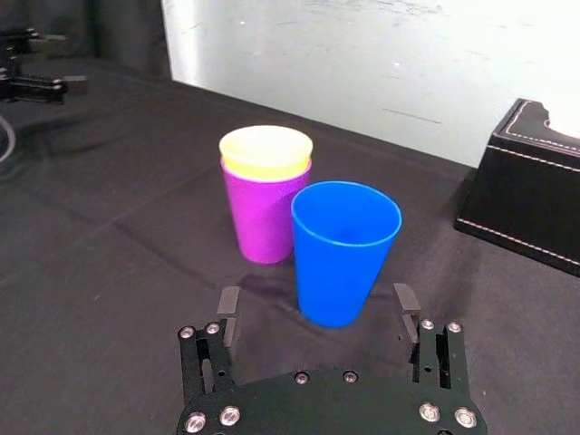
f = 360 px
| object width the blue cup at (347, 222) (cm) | 5.5 |
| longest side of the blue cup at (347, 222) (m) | 0.093 |
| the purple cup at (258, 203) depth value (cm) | 23.8 |
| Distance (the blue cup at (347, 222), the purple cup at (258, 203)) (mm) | 62 |
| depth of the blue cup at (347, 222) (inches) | 9.7 |
